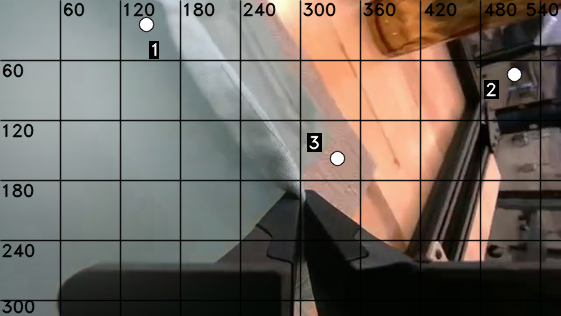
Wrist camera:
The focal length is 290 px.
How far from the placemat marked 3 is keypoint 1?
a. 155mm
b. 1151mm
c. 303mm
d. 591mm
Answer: a
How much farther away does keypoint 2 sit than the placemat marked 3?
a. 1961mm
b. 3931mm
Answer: a
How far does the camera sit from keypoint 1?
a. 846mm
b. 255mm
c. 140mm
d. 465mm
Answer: c
